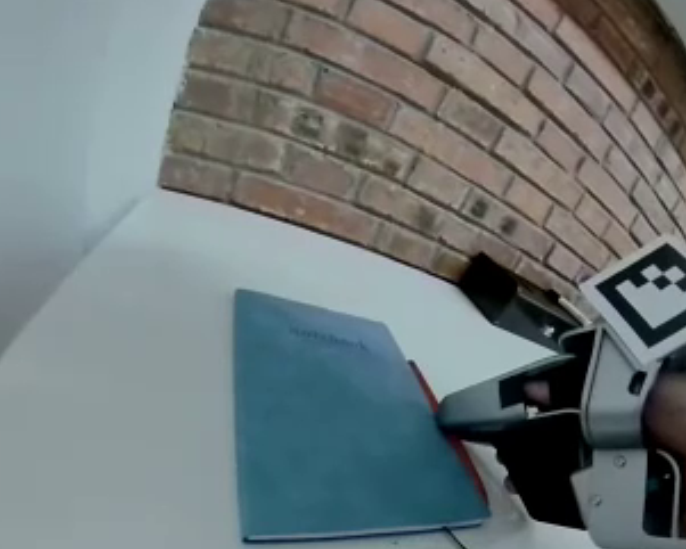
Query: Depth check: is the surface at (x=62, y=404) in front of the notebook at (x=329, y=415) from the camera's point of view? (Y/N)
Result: Y
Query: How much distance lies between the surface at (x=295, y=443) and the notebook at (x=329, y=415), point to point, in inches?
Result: 1.3 inches
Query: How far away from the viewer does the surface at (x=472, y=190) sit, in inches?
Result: 23.9 inches
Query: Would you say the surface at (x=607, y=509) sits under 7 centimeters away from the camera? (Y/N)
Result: N
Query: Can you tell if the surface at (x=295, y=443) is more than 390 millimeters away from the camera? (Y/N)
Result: N
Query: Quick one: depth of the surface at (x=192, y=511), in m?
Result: 0.115 meters
